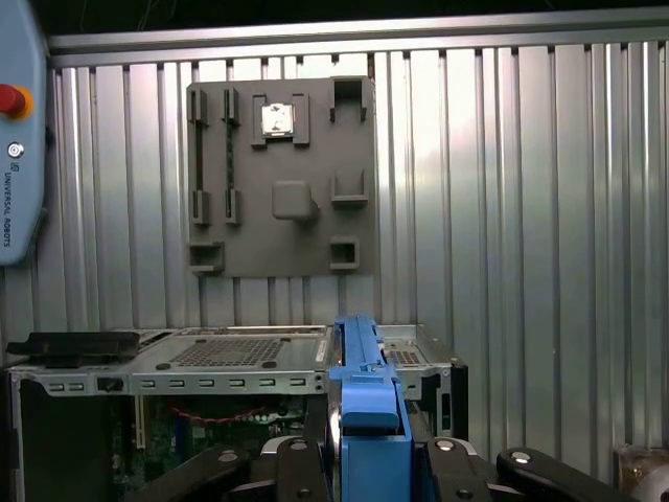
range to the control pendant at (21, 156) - 0.440 metres.
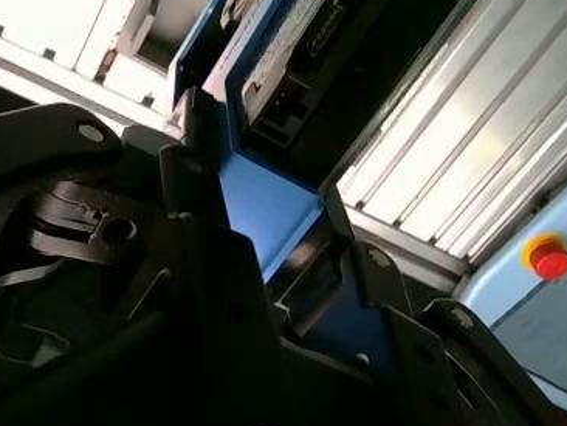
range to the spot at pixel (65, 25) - 0.420 metres.
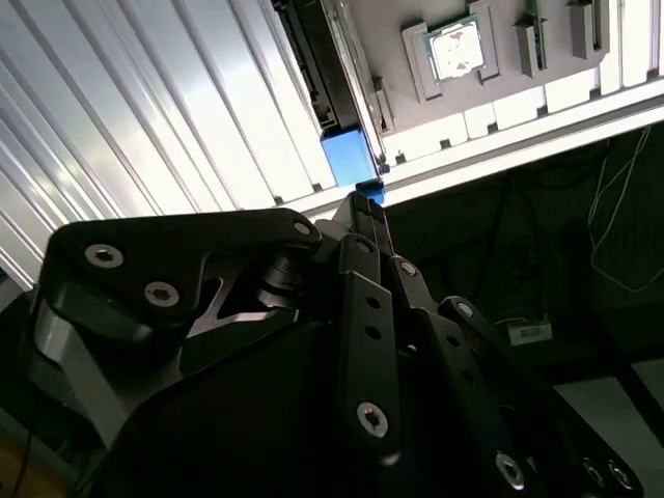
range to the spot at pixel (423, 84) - 0.312 metres.
